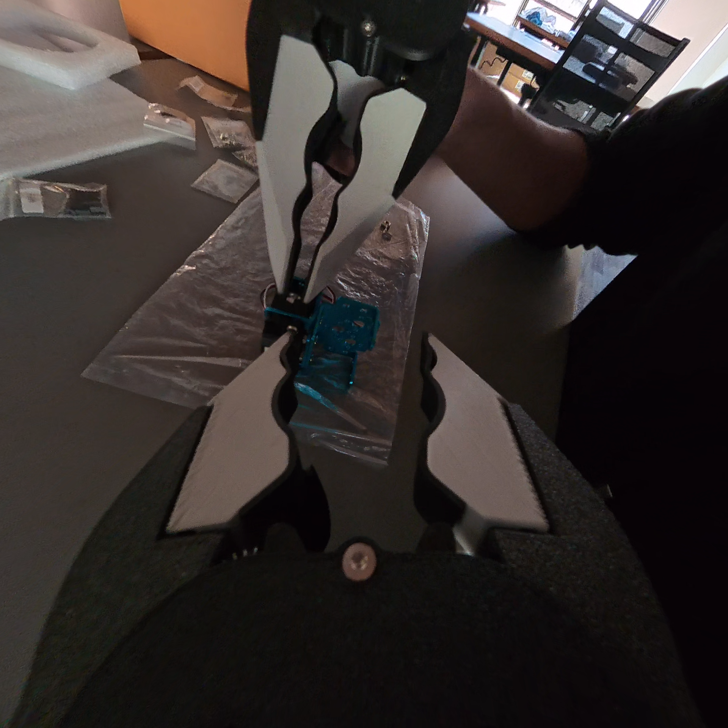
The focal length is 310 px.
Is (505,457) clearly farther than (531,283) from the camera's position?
No

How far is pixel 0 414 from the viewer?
144mm

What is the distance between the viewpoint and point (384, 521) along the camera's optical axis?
0.169m

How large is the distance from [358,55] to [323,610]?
0.194m

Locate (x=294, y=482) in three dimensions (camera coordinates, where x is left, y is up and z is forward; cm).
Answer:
(1.6, -2.8, 7.2)

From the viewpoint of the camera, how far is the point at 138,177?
25.5 centimetres

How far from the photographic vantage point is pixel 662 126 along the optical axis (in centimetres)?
25.9

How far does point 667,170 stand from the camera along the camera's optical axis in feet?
0.855

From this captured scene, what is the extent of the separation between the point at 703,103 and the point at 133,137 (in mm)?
477

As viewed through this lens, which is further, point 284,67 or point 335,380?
point 335,380

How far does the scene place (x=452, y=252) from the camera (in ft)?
1.095

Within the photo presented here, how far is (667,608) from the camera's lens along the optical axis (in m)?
0.132

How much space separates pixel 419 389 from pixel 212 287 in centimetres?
16.6

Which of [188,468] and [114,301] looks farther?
[114,301]

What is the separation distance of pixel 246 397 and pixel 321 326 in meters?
0.082

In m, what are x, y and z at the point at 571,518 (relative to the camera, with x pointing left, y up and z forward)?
(-0.042, -0.031, 0.062)

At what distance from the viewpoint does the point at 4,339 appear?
0.162 m
